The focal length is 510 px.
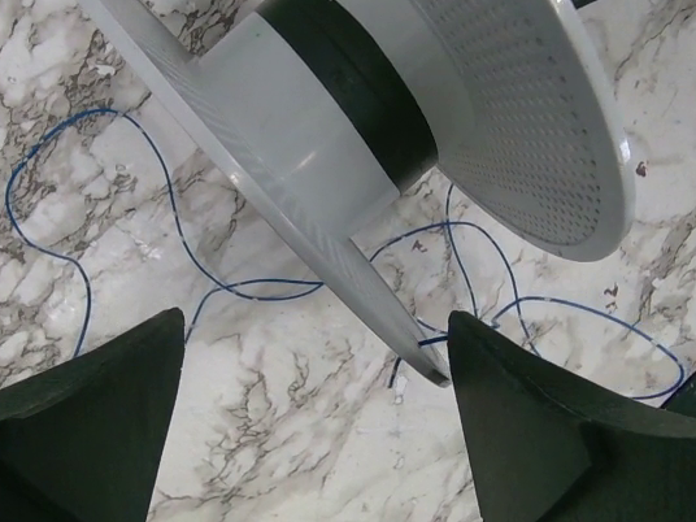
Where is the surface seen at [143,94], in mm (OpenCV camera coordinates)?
(-108, -88, 265)

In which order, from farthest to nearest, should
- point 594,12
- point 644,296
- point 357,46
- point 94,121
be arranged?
point 644,296, point 594,12, point 94,121, point 357,46

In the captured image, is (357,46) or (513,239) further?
(513,239)

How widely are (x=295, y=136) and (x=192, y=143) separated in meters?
0.153

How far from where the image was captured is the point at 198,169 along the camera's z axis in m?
0.277

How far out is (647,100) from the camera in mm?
317

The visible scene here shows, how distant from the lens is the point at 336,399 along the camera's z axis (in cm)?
31.5

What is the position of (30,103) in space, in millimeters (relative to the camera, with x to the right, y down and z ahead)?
(-164, -81, 256)

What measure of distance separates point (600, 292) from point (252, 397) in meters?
0.233

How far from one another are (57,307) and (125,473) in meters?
0.207

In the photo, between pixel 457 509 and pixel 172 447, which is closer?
pixel 172 447

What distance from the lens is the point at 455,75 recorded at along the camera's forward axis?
0.140 meters

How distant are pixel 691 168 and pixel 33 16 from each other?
0.395 metres

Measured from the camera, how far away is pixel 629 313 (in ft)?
1.120

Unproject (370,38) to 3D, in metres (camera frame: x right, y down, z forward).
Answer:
(0.006, -0.062, 0.142)

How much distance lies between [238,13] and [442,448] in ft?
0.948

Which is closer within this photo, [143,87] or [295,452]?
[143,87]

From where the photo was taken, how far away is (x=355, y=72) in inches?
5.59

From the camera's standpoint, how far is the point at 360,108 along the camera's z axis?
0.144 metres

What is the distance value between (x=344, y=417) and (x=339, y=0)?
0.245 m

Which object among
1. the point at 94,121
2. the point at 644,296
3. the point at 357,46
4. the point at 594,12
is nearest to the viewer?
the point at 357,46

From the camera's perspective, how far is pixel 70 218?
270 mm

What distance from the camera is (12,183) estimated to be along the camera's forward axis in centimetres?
26.2
